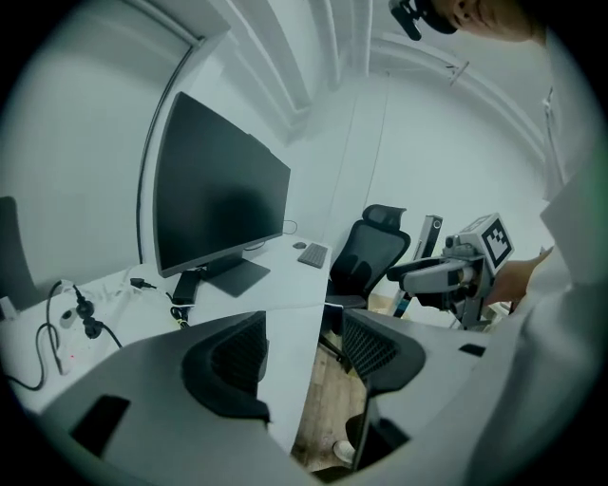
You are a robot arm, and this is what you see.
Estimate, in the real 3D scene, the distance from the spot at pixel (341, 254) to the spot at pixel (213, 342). 1.163 meters
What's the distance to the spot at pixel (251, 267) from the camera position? 0.537 meters
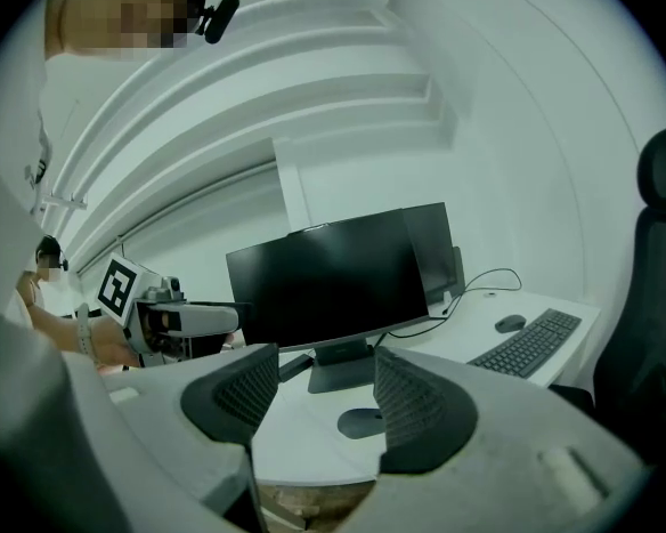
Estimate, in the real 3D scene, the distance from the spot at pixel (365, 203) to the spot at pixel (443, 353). 0.693 meters
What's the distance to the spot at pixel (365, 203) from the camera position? 0.801 meters
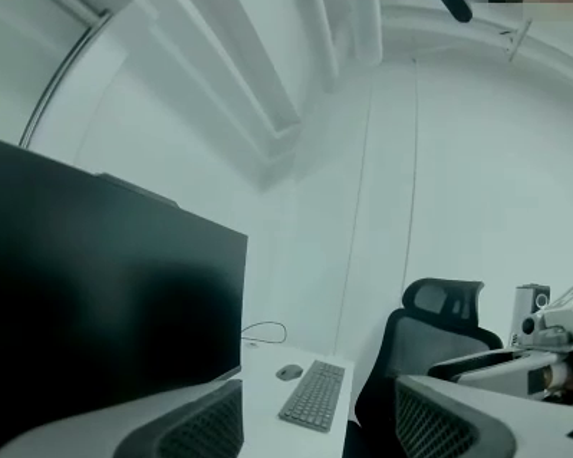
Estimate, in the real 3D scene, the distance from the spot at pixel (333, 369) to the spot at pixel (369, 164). 1.116 meters
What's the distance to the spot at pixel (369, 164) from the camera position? 1.225 meters
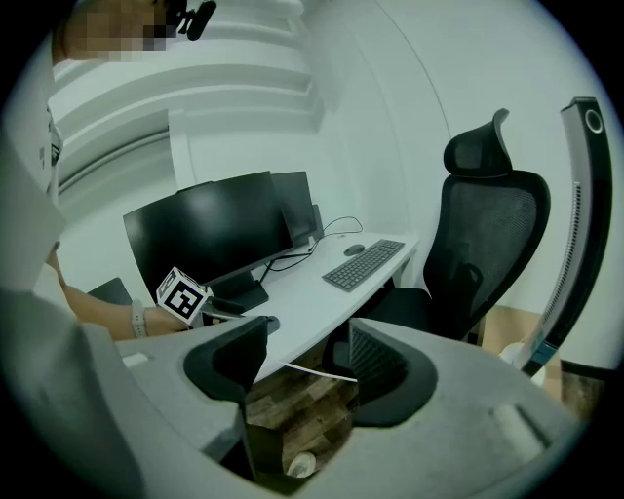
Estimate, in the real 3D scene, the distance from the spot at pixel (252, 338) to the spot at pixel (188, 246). 0.478 meters
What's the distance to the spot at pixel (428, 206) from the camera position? 0.678 meters
